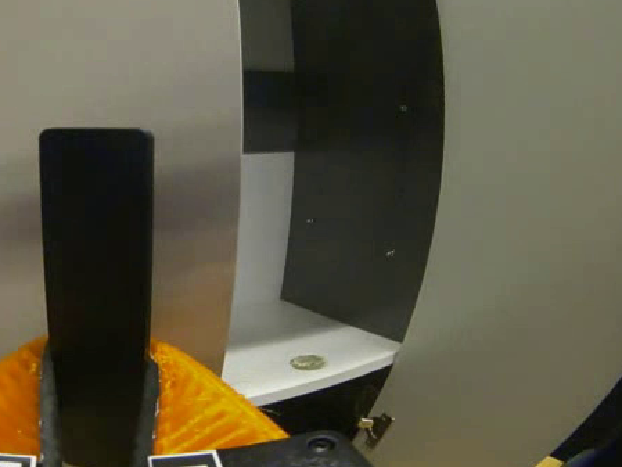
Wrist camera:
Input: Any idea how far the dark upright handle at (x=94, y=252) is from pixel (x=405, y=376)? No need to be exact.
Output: approx. 36 centimetres
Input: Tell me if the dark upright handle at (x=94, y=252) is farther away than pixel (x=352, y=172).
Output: nope
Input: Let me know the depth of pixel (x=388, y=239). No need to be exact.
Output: approx. 44 centimetres
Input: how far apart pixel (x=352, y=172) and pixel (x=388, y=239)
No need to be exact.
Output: approx. 9 centimetres
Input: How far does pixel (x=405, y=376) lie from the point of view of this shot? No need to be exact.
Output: approx. 39 centimetres
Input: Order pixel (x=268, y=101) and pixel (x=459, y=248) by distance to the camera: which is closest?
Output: pixel (x=459, y=248)
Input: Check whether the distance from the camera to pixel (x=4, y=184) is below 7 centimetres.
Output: nope
